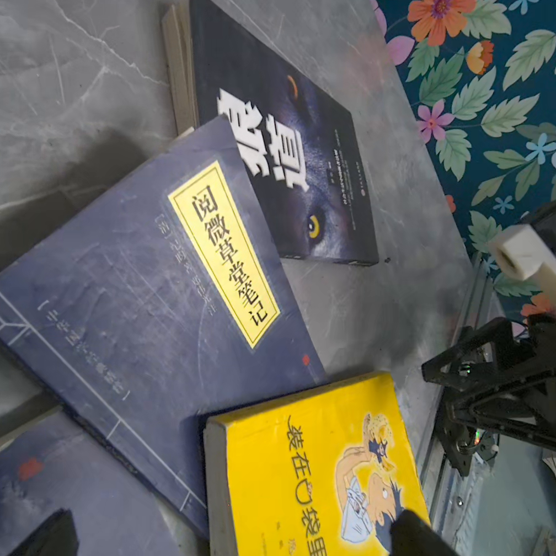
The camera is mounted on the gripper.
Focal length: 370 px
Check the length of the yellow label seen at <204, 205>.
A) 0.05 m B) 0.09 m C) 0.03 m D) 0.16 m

B)

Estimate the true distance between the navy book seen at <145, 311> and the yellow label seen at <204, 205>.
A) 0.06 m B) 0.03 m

A)

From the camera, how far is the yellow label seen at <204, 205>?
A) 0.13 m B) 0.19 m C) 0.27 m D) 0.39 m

B)

